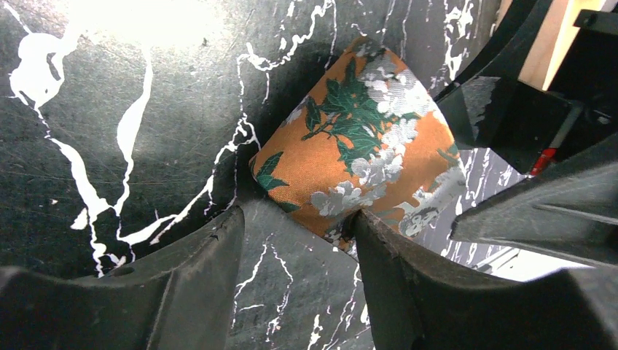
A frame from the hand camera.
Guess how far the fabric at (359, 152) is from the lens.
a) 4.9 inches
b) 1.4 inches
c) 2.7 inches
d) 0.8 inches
a
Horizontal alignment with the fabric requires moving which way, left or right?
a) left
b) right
b
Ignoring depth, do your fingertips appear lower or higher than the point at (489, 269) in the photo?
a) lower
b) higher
b
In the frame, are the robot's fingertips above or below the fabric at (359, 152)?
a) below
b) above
a
